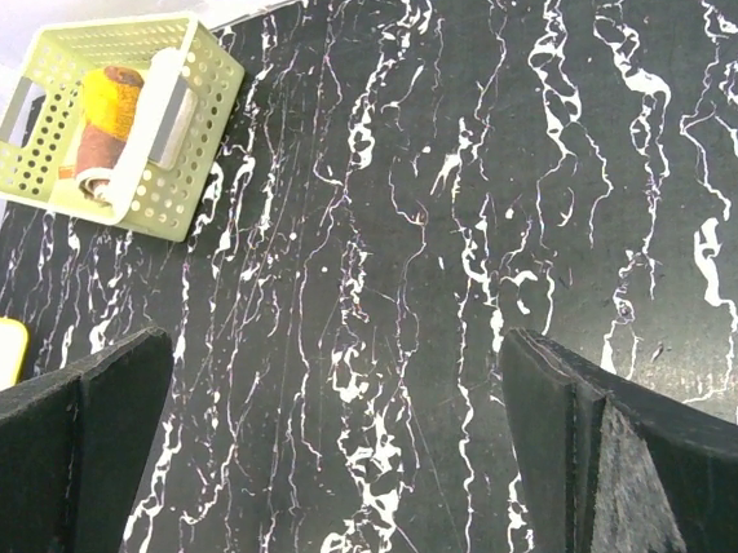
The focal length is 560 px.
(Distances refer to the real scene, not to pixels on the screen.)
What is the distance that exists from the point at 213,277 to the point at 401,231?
0.195 meters

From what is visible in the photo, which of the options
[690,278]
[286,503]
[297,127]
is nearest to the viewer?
[690,278]

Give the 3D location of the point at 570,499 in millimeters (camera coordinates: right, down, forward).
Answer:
(37, 41, 103)

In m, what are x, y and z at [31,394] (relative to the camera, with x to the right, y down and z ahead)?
(-0.057, 0.020, 0.094)

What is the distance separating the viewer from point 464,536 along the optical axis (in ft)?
1.160

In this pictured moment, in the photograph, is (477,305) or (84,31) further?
(84,31)

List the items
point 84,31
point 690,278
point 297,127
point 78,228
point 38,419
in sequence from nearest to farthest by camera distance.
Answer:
point 38,419 < point 690,278 < point 297,127 < point 84,31 < point 78,228

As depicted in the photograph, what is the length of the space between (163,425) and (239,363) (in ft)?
0.329

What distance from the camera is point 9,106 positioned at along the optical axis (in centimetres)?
64.2

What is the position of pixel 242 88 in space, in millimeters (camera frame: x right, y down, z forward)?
(-130, -193, 573)

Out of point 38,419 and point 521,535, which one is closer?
point 38,419

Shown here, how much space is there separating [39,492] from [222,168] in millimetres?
499

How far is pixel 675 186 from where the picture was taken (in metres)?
0.345

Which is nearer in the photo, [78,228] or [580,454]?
[580,454]

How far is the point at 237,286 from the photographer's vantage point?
1.655 ft

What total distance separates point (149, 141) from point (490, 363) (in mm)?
352

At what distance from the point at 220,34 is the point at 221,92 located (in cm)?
10.8

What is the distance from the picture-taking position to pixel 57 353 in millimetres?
613

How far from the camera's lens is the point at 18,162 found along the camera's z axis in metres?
0.657

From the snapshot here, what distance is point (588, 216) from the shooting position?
36.7 centimetres

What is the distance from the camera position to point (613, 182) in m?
0.364

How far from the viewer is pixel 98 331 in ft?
1.923

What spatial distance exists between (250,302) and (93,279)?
0.234 m
